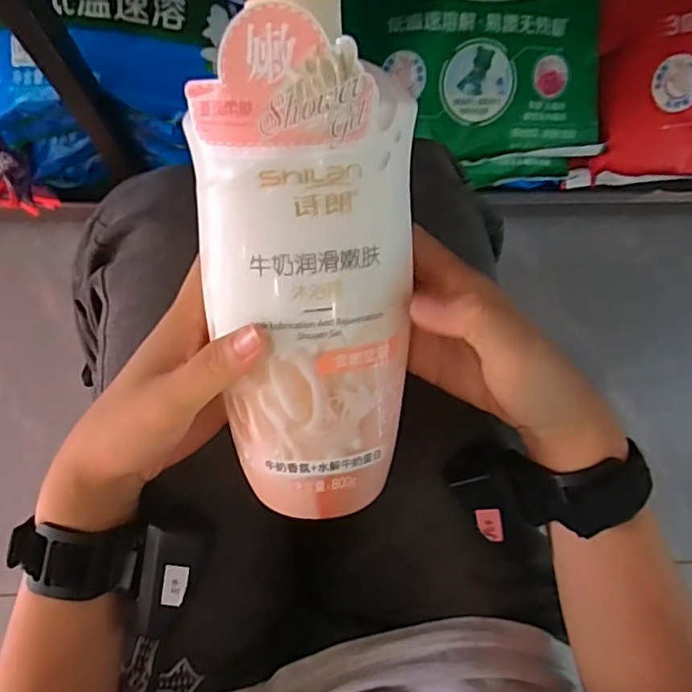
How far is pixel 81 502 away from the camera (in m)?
0.27

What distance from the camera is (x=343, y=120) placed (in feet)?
0.73

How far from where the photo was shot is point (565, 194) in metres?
0.67

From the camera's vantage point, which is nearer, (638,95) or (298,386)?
(298,386)

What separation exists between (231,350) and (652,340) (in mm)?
768

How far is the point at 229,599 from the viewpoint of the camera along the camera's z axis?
0.35 metres

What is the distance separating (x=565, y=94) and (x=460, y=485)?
44.2cm

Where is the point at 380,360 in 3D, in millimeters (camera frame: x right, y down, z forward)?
(13, 9, 264)

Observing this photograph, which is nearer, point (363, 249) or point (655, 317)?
point (363, 249)

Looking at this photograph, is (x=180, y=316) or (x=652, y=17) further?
(x=652, y=17)

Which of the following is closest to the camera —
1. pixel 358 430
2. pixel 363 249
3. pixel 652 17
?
pixel 363 249

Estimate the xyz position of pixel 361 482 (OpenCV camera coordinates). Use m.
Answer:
(0.006, 0.067, 0.280)

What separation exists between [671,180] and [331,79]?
57.8 cm

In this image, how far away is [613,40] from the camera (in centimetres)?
62.8

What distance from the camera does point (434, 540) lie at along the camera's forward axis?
358mm

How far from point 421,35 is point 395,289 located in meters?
0.40

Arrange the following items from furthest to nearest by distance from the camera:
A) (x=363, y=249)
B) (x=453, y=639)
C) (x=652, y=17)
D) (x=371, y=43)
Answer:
(x=652, y=17), (x=371, y=43), (x=453, y=639), (x=363, y=249)

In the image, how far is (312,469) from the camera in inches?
10.52

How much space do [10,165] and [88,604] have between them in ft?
1.20

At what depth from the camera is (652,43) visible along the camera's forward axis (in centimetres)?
62.8

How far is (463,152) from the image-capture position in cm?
60.4

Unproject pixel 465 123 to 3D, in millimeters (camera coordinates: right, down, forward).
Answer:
(104, -196, 596)

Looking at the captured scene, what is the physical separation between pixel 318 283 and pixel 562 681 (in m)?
0.32
